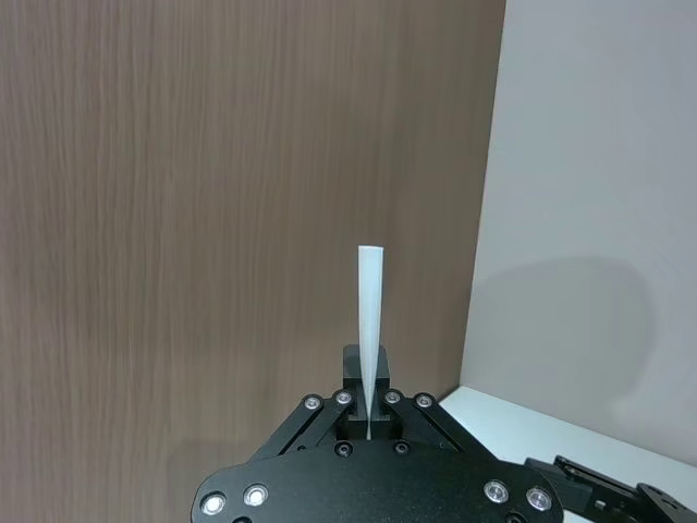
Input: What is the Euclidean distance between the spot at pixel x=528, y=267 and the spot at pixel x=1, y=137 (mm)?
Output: 586mm
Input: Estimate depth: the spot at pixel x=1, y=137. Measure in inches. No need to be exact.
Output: 8in
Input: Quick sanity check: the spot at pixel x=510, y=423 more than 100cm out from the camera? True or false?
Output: False
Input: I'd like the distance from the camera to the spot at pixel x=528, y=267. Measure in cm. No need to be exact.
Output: 61cm
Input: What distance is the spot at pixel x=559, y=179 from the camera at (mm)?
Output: 561mm
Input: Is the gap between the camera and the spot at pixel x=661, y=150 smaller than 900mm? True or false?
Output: True
